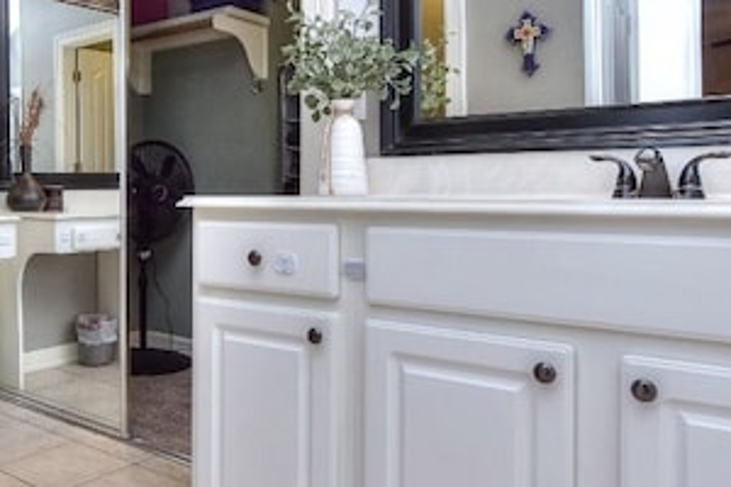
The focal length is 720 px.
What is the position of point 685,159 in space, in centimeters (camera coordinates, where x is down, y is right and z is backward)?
(-17, 60, -151)

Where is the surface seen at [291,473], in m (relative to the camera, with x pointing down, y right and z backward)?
(0.44, -0.15, -1.42)

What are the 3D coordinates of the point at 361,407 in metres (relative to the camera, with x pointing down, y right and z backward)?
(0.29, -0.02, -1.34)

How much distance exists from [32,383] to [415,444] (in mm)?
2330

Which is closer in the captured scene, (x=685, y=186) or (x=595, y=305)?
(x=595, y=305)

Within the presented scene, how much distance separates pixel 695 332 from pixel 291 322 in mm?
670

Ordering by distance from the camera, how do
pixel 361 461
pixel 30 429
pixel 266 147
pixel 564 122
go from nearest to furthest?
pixel 361 461 → pixel 564 122 → pixel 30 429 → pixel 266 147

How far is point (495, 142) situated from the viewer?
170 cm

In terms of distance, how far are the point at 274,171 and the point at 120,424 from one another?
1573 millimetres

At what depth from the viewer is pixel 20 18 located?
293cm

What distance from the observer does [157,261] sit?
398cm

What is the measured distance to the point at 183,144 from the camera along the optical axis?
4037 millimetres

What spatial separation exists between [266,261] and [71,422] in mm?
1792

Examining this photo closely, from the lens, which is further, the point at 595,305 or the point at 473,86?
the point at 473,86

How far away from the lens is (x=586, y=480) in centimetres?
116

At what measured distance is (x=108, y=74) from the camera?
2770 mm

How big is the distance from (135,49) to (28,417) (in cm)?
213

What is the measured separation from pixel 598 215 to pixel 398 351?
1.32ft

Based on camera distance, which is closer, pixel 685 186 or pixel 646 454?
pixel 646 454

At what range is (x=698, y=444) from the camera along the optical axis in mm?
1085

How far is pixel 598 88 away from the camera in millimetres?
1613

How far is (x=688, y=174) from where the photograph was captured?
1.44 m

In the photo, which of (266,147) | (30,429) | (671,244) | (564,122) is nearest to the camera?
(671,244)
